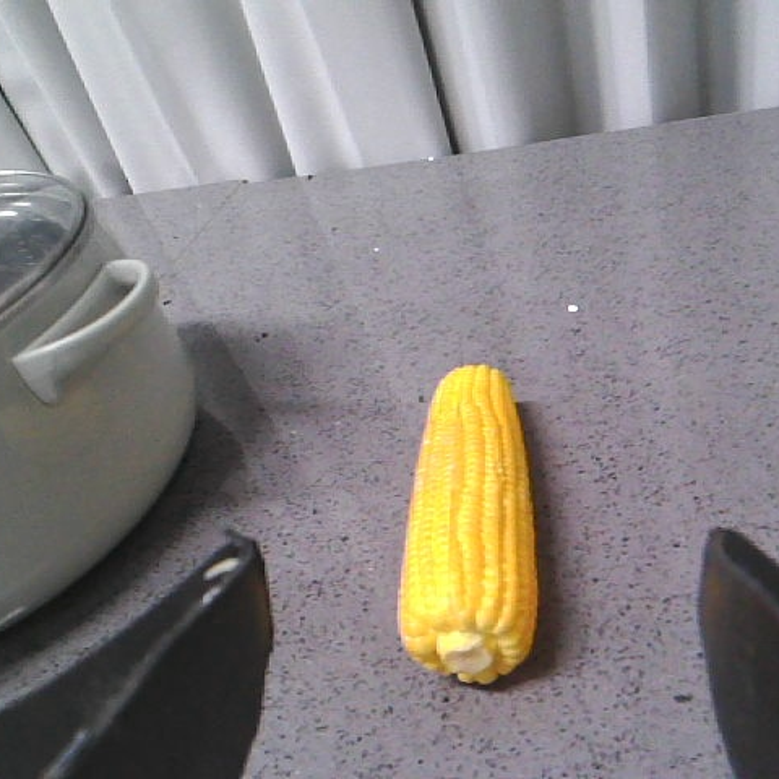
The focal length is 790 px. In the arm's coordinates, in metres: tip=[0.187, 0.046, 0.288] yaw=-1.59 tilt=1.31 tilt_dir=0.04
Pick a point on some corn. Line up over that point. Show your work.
Corn: pixel (466, 604)
Spot straight below the gripper: below the picture
Error right in the picture ~ -0.035 m
Error up in the picture ~ 0.097 m
Picture right, in the arm's axes = (cos(yaw), sin(yaw)) = (cos(-1.59), sin(-1.59)) = (-0.019, -1.000)
Picture up, in the arm's axes = (-sin(yaw), cos(yaw)) = (1.000, -0.019)
Move = error right * picture right + error up * picture up = -0.035 * (-0.019, -1.000) + 0.097 * (1.000, -0.019) = (0.098, 0.033) m
Target = tip + move = (0.187, 0.046) + (0.098, 0.033) = (0.285, 0.079) m
Length of the move = sqrt(0.098**2 + 0.033**2) = 0.103 m
Lined up before moving (within 0.02 m)? 0.103 >= 0.02, so no
